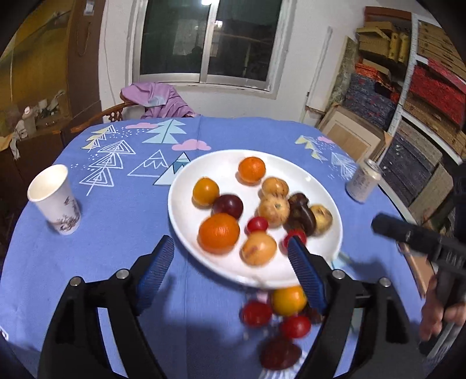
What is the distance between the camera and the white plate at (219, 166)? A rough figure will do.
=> Somewhere near 12 inches.
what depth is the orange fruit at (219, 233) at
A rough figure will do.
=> Close to 7 inches.
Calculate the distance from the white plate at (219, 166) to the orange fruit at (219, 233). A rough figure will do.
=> roughly 6 inches
